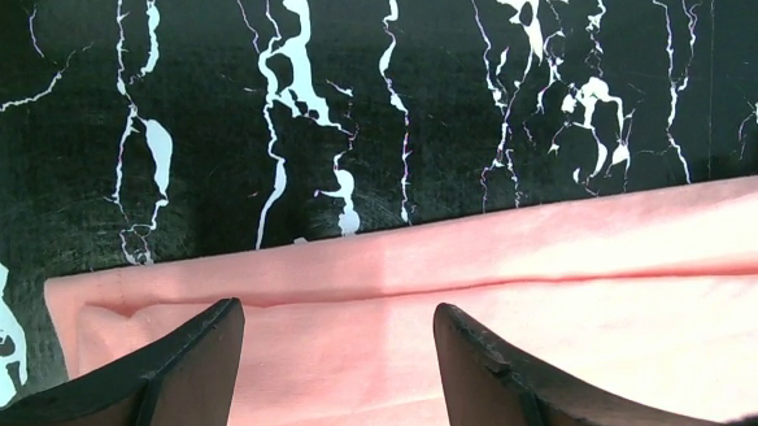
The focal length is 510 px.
Q1. quick check: the cloth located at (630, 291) left or right of the tool tip
A1. right

Q2. How far forward until the jaws are level with the cloth, in centimetres? No need to be exact.
A2. 5

